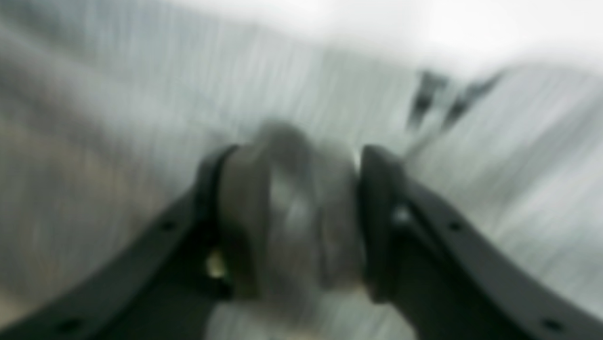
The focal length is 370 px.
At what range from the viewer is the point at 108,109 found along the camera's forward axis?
128 millimetres

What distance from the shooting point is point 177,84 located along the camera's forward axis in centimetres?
12.8

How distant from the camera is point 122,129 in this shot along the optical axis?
0.128m

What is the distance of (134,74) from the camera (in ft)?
0.423
